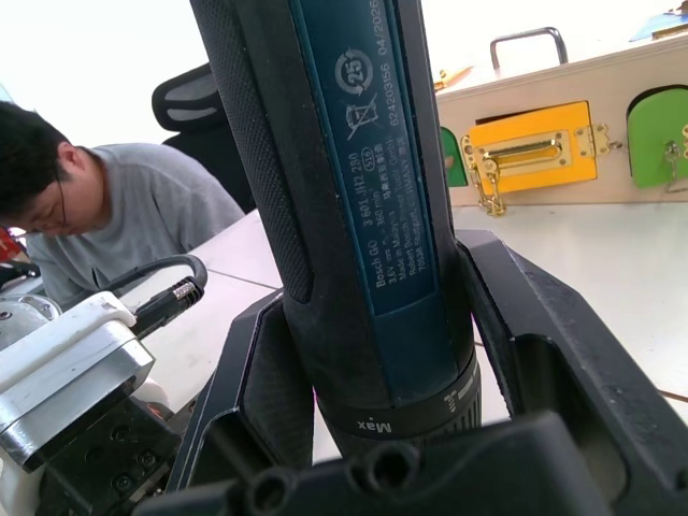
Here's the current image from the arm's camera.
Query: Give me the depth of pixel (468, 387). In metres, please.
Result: Roughly 0.082 metres.
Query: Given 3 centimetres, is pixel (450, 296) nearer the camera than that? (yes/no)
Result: no
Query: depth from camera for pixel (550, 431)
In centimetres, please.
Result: Its depth is about 4.4 centimetres.
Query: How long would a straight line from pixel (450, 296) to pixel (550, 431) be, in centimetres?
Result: Just about 3.3 centimetres.
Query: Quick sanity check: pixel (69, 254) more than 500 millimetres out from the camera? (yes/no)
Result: yes
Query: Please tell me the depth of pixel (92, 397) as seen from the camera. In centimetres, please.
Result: Maybe 10.9 centimetres.
